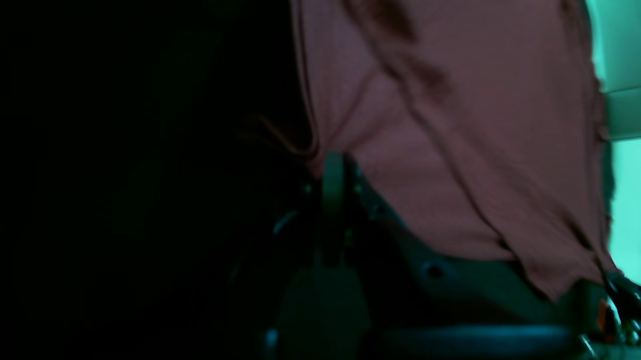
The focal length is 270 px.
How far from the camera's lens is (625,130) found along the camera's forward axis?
0.548m

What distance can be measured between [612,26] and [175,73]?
87.8cm

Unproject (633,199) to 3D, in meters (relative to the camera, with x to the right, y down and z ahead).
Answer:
(0.747, 0.039, 0.644)

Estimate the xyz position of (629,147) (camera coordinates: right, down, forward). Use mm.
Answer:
(732, -85, 640)

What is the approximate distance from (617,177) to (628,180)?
6.6cm

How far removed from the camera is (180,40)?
139mm

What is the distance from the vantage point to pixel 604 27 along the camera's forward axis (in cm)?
58.3

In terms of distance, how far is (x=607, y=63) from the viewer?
580 millimetres

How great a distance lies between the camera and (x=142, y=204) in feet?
0.425

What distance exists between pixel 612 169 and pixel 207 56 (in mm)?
830

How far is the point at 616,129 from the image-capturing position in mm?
560

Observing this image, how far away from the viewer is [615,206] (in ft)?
1.953

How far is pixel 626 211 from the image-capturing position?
2.051ft

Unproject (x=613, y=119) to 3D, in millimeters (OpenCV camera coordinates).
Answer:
(611, -136, 564)

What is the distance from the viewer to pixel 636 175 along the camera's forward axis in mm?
659

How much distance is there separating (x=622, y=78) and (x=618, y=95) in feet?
0.120
